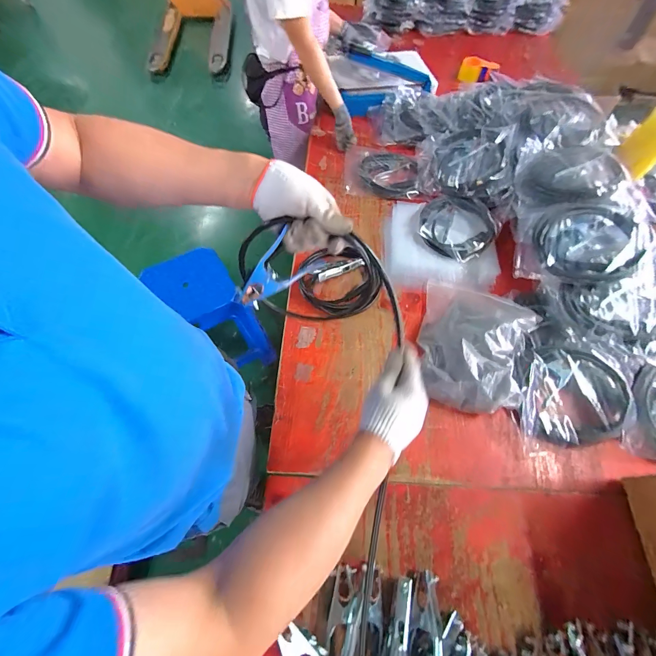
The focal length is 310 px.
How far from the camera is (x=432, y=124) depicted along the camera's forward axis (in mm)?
1102

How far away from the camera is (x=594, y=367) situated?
72.4cm

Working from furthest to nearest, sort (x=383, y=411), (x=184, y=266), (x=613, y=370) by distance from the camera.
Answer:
(x=184, y=266) → (x=613, y=370) → (x=383, y=411)

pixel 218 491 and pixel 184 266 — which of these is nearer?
pixel 218 491

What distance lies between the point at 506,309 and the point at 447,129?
2.401ft

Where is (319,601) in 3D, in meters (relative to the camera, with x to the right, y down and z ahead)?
(-0.015, 0.484, 0.543)

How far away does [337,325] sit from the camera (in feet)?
2.63

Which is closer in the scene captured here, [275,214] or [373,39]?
[275,214]

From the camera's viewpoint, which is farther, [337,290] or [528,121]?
[528,121]

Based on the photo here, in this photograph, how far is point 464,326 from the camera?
71.4cm

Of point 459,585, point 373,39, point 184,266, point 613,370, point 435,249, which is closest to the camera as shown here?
point 459,585

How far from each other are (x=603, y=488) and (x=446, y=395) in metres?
0.37

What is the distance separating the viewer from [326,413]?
69.9 centimetres

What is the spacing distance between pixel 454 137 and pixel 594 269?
0.60 meters

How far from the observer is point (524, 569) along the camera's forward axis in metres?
0.58

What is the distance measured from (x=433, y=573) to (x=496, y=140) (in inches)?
44.96

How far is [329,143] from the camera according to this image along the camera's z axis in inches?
46.00

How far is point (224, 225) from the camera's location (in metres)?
1.82

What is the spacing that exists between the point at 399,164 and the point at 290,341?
756 mm

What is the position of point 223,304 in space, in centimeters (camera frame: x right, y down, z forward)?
(-37.4, -8.2, 109.5)

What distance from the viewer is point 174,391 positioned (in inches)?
12.59

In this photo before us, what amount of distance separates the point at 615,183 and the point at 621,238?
0.516 feet

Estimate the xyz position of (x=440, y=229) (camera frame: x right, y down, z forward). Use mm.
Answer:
(356, -312, 968)
